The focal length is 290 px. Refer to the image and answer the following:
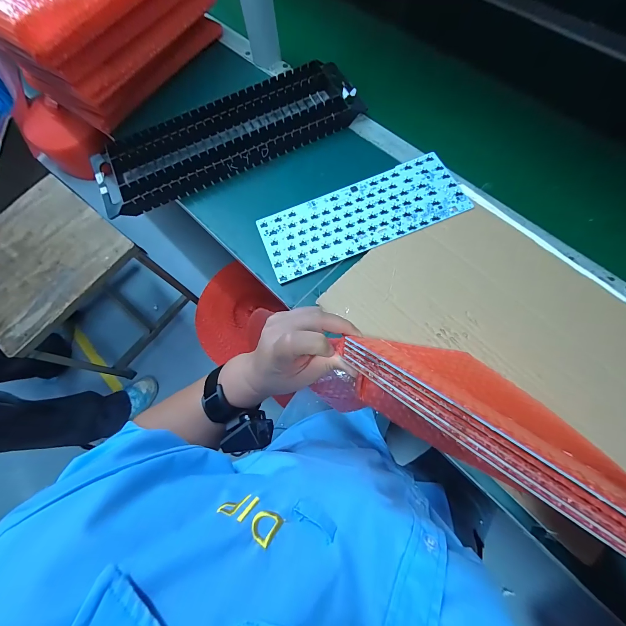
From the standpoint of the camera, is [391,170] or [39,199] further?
[39,199]

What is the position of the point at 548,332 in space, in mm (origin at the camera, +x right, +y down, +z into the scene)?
(301, 25, 377)

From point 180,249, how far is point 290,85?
0.97 m

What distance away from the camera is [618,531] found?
17.9cm

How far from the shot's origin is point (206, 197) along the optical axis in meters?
0.50

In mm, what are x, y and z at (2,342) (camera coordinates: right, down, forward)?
(-781, 75, 742)

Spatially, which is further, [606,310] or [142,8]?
[142,8]

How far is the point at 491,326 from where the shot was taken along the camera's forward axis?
15.09 inches

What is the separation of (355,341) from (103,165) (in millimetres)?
540

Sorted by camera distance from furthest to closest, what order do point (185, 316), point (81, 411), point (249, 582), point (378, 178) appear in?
point (185, 316), point (81, 411), point (378, 178), point (249, 582)

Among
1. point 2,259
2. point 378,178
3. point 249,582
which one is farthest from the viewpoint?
point 2,259

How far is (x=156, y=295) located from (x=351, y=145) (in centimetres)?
105.9

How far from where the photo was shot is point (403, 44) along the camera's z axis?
555 millimetres

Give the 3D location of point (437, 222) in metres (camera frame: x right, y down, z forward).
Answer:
(0.184, -0.134, 0.435)

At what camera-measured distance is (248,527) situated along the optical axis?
19.5 cm

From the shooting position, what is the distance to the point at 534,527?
324 mm

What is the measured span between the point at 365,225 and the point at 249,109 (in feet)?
0.99

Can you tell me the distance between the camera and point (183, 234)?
126.2 cm

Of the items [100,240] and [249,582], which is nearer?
[249,582]

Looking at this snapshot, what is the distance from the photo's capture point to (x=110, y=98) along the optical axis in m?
0.50

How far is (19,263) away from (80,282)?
18.3 cm

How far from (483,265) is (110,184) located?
1.980ft

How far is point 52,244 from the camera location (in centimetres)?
83.3
